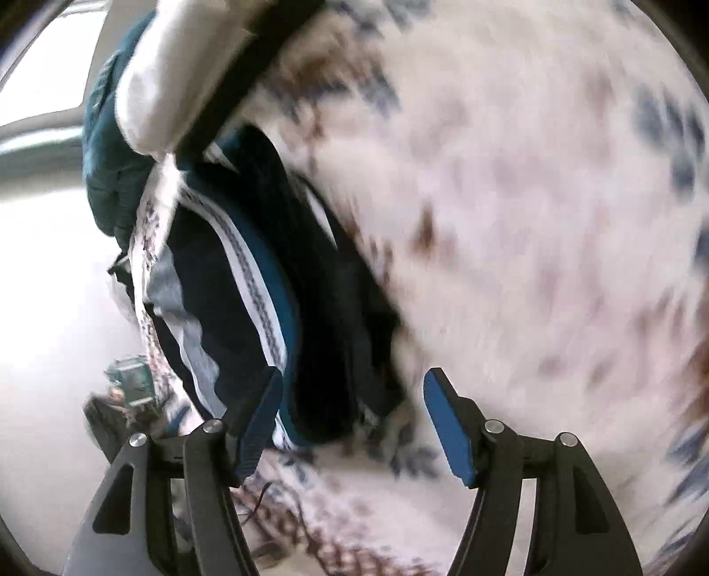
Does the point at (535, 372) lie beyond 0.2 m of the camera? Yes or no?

no

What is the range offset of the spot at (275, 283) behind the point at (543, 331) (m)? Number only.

0.052

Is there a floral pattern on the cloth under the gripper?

Yes, there is.

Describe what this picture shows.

An open two-fingered gripper with blue inner pads is over a pale floral cloth, near a dark bundle of fabric with grey, white and blue parts, with other items blurred behind it.

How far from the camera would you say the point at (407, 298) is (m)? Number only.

0.139

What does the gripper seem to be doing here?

It seems to be reaching toward a dark bundle of fabric, perhaps to pick it up.

